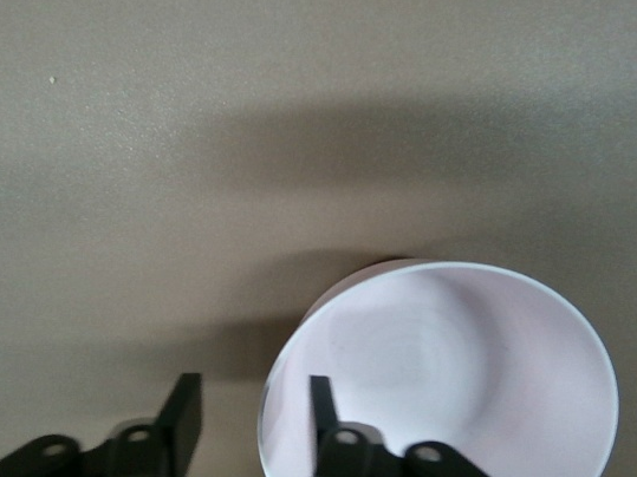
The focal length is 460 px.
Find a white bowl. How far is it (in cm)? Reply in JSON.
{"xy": [466, 355], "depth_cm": 19.0}
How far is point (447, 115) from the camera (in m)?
0.171
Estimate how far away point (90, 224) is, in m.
0.181
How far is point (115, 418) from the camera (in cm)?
20.0
